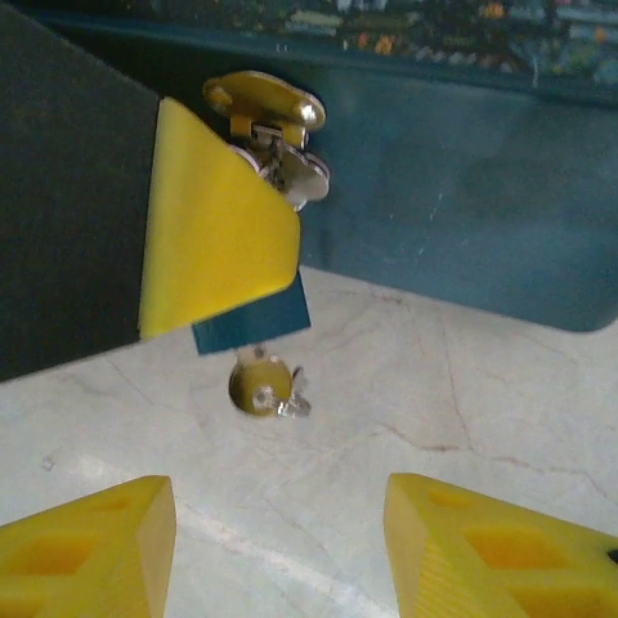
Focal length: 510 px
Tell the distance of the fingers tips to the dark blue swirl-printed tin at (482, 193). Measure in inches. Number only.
2.8
